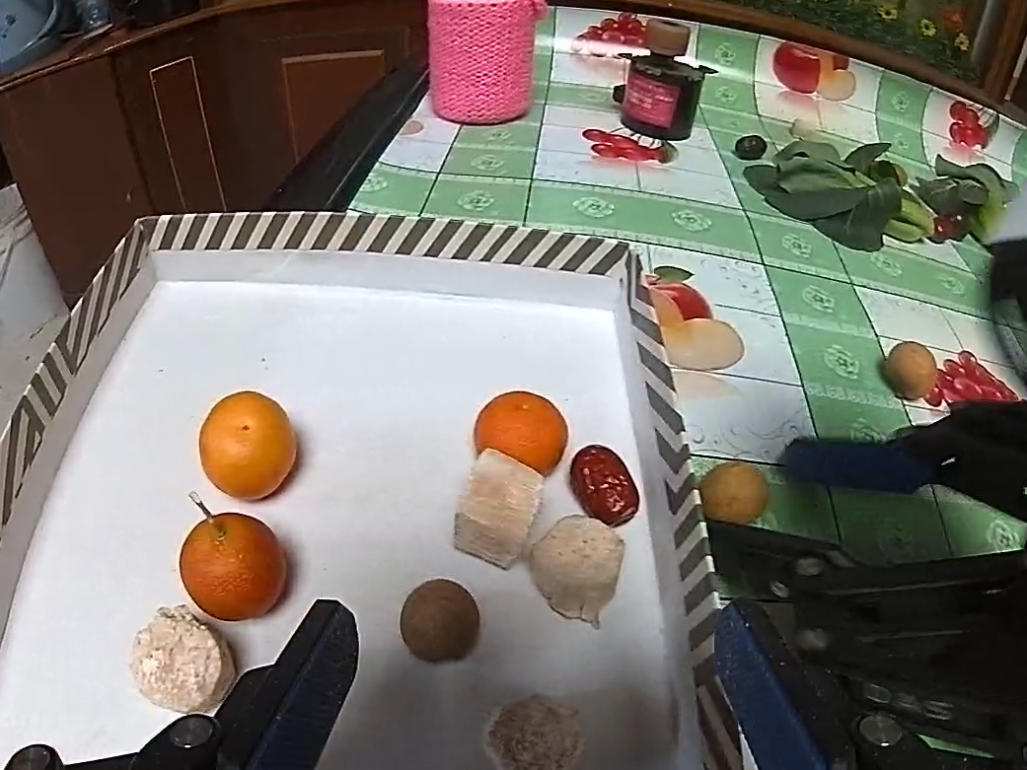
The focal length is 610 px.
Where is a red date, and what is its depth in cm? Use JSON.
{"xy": [605, 484], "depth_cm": 19.6}
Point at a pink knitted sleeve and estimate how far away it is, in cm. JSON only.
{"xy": [481, 29], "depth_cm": 33.9}
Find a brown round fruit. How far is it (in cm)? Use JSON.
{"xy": [439, 620], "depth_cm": 15.7}
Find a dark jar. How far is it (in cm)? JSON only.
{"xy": [659, 93], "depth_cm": 38.3}
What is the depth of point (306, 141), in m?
1.189
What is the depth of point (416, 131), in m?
0.388
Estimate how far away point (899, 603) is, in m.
0.122
